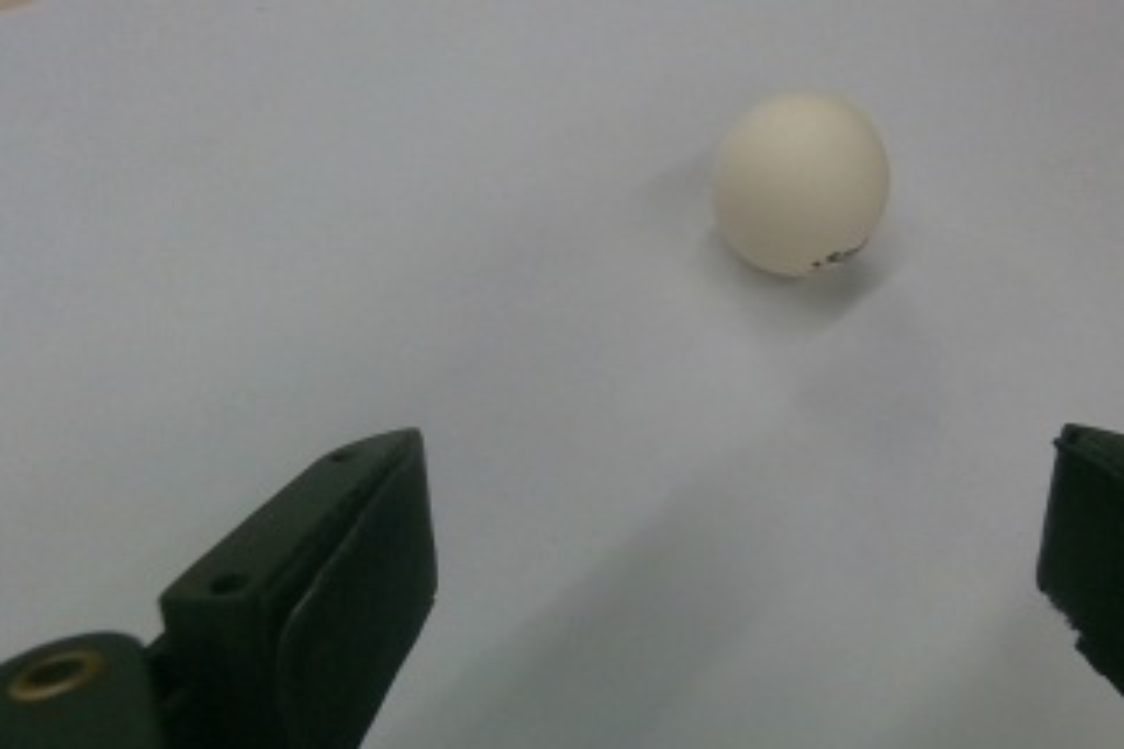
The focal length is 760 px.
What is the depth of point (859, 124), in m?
0.162
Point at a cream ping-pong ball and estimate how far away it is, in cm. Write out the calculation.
Position in the image: (803, 159)
Edges: (800, 96), (800, 274)
Span in pixels = 274 - 96 = 178 px
Physical span ≈ 3.7 cm
Distance = focal length × physical span / span in pixels = 760 × 3.7 / 178 = 15.8 cm
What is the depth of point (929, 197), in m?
0.203
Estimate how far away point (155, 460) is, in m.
0.154
